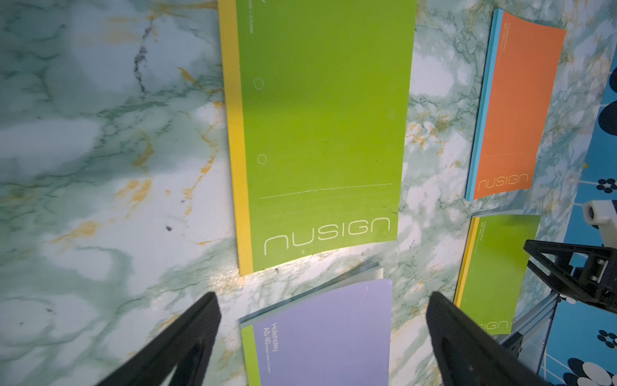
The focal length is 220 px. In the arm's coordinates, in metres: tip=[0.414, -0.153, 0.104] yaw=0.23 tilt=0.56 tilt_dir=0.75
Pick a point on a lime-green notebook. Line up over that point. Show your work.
Lime-green notebook: pixel (318, 58)
Going straight down, the gripper lands at: (266, 231)
Offset right in the picture ≈ 0.042 m
Offset up in the picture ≈ 0.119 m
Picture right, in the arm's axes = (cos(yaw), sin(yaw)) = (cos(0.23), sin(0.23)) = (0.974, 0.228)
Picture up, in the arm's axes = (-sin(yaw), cos(yaw)) = (-0.228, 0.974)
Move = offset right × picture right + offset up × picture up = 0.042 × (0.974, 0.228) + 0.119 × (-0.228, 0.974) = (0.014, 0.125) m
New position = tip + move = (0.414, -0.153) + (0.014, 0.125) = (0.428, -0.028) m
Length of the move = √(0.014² + 0.125²) = 0.126 m
Lined up to begin with (within 0.02 m)? 0.126 ≥ 0.02, so no
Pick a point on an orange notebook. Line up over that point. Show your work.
Orange notebook: pixel (525, 44)
Going straight down, the gripper lands at: (266, 231)
Offset right in the picture ≈ 0.337 m
Offset up in the picture ≈ 0.173 m
Picture right, in the arm's axes = (cos(yaw), sin(yaw)) = (cos(0.23), sin(0.23)) = (0.974, 0.228)
Picture up, in the arm's axes = (-sin(yaw), cos(yaw)) = (-0.228, 0.974)
Move = offset right × picture right + offset up × picture up = 0.337 × (0.974, 0.228) + 0.173 × (-0.228, 0.974) = (0.289, 0.245) m
New position = tip + move = (0.414, -0.153) + (0.289, 0.245) = (0.703, 0.092) m
Length of the move = √(0.289² + 0.245²) = 0.379 m
Lined up to begin with (within 0.02 m)? 0.379 ≥ 0.02, so no
